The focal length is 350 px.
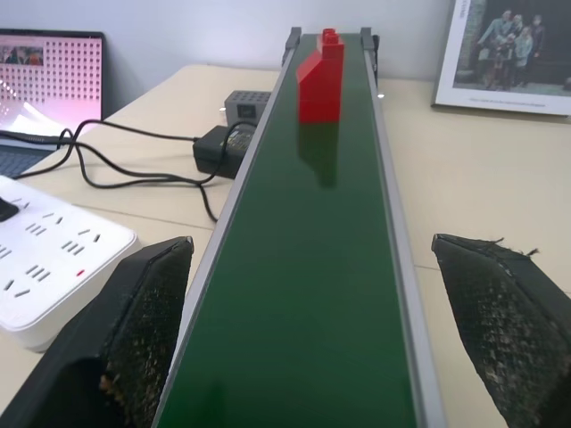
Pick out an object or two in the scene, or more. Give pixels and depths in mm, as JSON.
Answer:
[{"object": "block", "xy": [321, 78], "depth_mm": 259}]

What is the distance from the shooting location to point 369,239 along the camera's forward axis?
0.18 m

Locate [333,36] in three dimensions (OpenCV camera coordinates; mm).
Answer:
(34, -126, 246)

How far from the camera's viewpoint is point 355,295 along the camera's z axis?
0.15 m

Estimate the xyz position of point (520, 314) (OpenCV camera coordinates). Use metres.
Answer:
(0.044, 0.019, 0.065)

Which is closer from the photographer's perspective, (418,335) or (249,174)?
(418,335)

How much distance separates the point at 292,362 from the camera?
12.8 cm

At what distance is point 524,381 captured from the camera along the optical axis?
0.212 feet

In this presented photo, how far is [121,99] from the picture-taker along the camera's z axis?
734mm

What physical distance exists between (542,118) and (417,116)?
15.4cm

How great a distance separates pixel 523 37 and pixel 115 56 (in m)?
0.68

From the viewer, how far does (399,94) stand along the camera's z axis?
50.9cm

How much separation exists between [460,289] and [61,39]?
850mm

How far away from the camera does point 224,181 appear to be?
348mm

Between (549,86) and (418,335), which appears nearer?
(418,335)

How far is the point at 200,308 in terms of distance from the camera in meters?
0.15

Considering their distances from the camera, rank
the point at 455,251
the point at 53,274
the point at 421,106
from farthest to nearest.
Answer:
1. the point at 421,106
2. the point at 53,274
3. the point at 455,251

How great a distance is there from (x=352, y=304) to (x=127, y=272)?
0.329 ft
